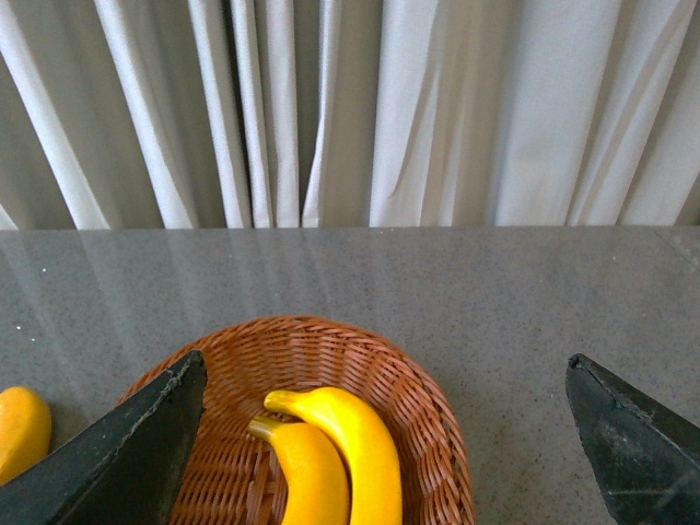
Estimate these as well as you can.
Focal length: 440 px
### Which is nearer the gripper: the wicker basket at (234, 480), or the banana at (339, 412)?
the banana

